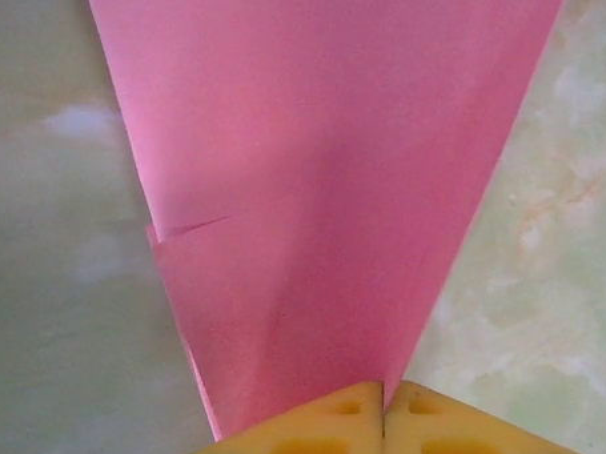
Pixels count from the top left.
Question: Sideways move to line up with the paper near 322,56, please. I need it in m.
Answer: Left by 0.012 m.

Question: For the gripper to line up with the paper near 322,56, what vertical move in the gripper's own frame is needed?
a. up by 0.050 m
b. down by 0.050 m
Answer: a

Question: How far must the jaws travel forward to reach the level of the paper near 322,56?
a. 0.021 m
b. 0.032 m
c. 0.049 m
Answer: b

